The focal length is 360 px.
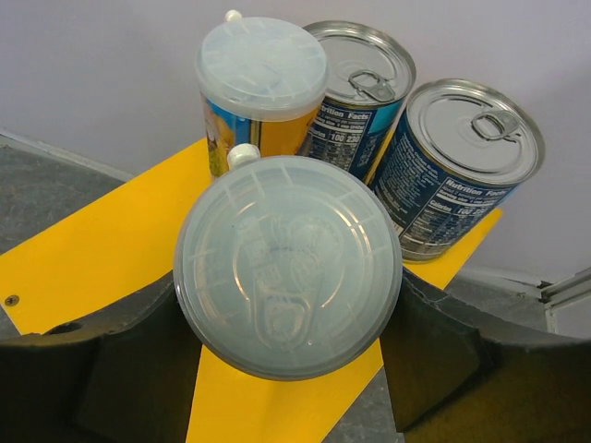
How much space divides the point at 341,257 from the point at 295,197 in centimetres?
2.1

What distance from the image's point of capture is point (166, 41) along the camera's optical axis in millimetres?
434

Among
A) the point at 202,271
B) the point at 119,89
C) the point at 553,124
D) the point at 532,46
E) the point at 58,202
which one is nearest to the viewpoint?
the point at 202,271

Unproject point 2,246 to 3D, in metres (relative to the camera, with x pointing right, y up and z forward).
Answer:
(-0.494, -0.041, 0.601)

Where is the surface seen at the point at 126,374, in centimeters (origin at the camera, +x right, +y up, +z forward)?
(-3.5, -3.1, 7.3)

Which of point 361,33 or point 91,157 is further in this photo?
point 91,157

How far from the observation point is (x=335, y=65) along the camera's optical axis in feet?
0.762

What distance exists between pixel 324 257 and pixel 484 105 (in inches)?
7.54

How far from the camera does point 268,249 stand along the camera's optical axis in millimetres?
98

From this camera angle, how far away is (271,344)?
3.70 inches

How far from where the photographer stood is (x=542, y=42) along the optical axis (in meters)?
0.338

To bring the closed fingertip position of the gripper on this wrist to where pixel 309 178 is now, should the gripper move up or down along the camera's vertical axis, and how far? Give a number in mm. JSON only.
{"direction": "up", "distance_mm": 29}

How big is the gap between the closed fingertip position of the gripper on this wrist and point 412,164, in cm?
10.7

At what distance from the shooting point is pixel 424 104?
0.222m

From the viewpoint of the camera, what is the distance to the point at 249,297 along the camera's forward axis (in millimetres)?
95

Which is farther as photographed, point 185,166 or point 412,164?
point 185,166

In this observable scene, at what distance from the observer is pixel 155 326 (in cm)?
8.8

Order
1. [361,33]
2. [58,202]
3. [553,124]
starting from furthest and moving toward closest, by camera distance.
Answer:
[58,202] > [553,124] > [361,33]

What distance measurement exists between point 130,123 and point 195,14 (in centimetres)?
24.9

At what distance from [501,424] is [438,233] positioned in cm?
19.4

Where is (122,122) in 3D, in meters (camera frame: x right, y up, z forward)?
(-0.281, 0.163, 0.581)

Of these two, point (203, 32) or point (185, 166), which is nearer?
point (185, 166)

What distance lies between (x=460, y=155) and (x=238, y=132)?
125 mm

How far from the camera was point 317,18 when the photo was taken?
37.0cm

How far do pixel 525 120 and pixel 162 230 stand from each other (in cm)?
26.0

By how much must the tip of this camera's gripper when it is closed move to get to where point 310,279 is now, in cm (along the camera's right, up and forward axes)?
(0.6, 0.2, -5.3)

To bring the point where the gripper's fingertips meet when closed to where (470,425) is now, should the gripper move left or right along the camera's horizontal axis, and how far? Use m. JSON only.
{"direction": "right", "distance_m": 0.036}
